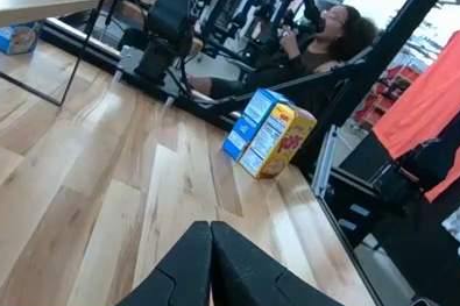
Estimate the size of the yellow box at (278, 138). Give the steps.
True size ≈ 13.2 cm
Endpoints: (253, 176), (299, 108)
Apparent size = √((299 − 253)² + (176 − 108)²) = 82 px
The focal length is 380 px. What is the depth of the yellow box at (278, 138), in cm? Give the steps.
Depth = focal length × true size ÷ apparent size = 380 × 13.2 ÷ 82 = 61.2 cm
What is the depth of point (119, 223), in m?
0.36
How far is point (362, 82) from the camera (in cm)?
72.0
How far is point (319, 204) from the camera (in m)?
0.68
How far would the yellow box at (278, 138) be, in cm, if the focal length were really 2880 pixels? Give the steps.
Depth = focal length × true size ÷ apparent size = 2880 × 13.2 ÷ 82 = 463.6 cm
